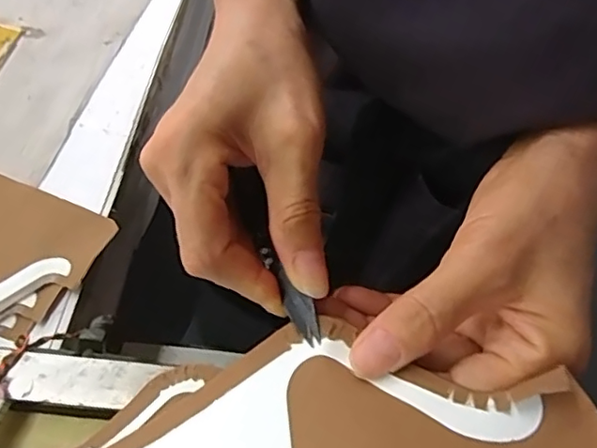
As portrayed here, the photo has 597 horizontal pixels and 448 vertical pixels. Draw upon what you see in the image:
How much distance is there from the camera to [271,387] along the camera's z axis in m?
0.22

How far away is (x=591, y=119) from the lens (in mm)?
218

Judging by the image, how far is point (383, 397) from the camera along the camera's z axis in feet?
0.67

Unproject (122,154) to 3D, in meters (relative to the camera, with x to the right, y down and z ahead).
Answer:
(-0.175, -0.071, 0.565)

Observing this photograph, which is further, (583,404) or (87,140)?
(87,140)

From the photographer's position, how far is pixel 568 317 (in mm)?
199

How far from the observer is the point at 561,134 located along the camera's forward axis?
22.2cm

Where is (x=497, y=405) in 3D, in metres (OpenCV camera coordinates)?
(0.067, 0.060, 0.196)

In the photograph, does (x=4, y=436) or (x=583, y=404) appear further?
(x=4, y=436)

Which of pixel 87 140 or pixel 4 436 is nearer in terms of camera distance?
pixel 4 436

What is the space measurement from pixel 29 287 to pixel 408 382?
37.8 cm

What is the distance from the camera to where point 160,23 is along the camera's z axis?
2.219 ft

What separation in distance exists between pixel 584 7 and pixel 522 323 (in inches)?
4.41

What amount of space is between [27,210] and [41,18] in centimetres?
28.1

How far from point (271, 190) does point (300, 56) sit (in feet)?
0.17

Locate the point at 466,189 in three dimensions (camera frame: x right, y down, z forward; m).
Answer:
(0.103, -0.022, 0.347)

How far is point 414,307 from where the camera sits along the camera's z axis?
0.662 ft

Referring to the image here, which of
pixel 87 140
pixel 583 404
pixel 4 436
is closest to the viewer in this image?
pixel 583 404

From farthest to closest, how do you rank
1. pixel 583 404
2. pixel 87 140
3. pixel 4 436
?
pixel 87 140 → pixel 4 436 → pixel 583 404

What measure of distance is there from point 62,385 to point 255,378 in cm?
15.5

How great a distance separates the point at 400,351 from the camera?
20.5 cm

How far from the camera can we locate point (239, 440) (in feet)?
0.75

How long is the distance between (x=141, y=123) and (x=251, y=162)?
0.41 metres
